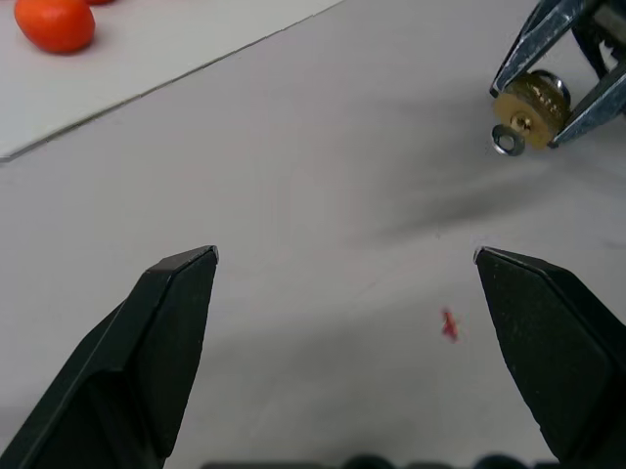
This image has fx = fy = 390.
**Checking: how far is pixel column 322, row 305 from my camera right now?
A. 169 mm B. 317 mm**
A

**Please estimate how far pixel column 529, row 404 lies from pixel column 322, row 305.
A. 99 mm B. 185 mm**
A

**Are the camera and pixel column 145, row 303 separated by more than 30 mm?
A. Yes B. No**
A

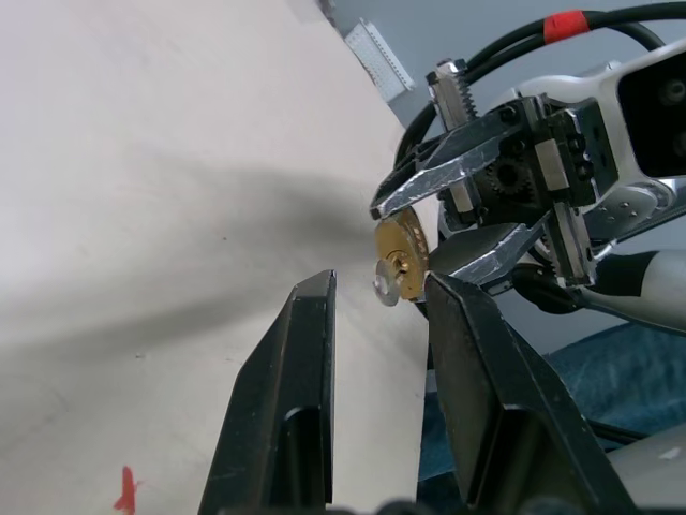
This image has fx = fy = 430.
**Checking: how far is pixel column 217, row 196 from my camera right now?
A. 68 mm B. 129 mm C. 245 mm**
C

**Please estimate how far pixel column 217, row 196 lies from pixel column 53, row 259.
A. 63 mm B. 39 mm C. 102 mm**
C

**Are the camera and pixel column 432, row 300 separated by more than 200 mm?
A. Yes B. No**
B

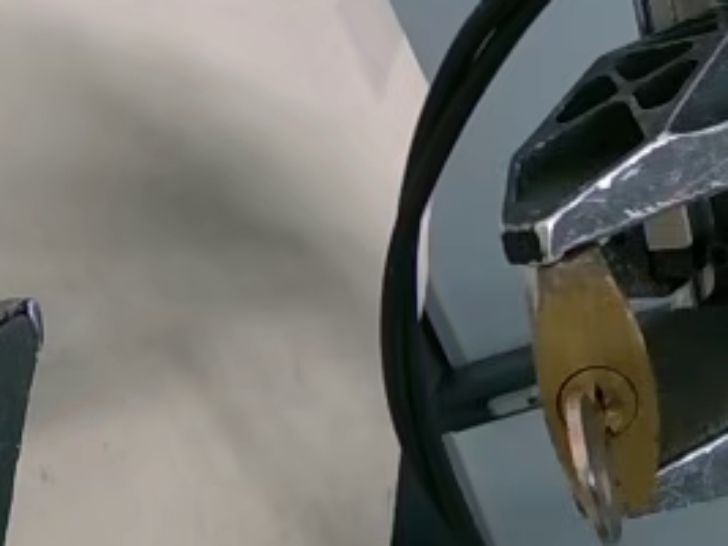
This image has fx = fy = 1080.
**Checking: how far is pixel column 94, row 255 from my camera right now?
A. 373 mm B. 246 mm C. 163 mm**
B

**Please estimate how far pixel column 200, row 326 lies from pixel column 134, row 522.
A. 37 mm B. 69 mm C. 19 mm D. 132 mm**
B

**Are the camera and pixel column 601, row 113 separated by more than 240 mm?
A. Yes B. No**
B

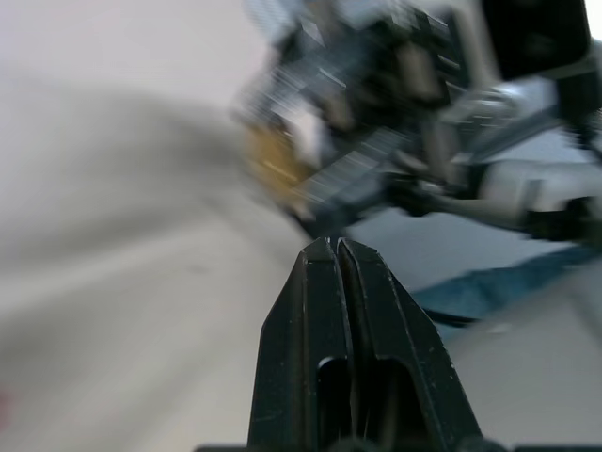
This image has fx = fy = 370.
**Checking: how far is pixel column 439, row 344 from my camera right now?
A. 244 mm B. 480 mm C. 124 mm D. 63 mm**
D

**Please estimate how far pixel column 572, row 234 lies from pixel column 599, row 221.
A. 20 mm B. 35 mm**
A

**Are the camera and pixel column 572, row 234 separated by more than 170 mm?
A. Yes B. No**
A

